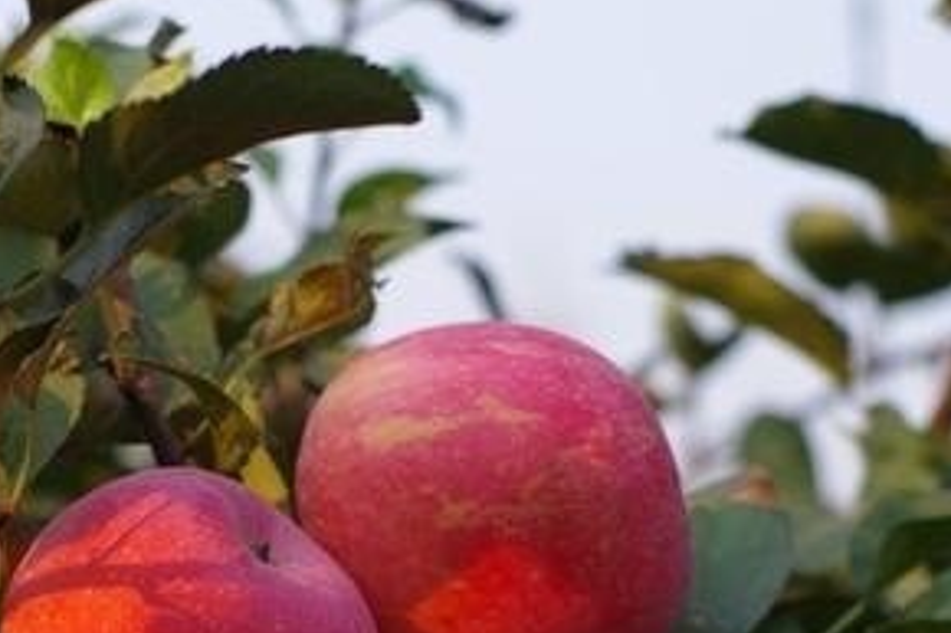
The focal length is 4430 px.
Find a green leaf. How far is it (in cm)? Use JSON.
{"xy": [234, 119], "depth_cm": 85.4}
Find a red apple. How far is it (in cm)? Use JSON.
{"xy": [500, 523], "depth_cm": 89.4}
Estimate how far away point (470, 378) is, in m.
0.91
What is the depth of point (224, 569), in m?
0.86
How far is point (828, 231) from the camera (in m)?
1.30
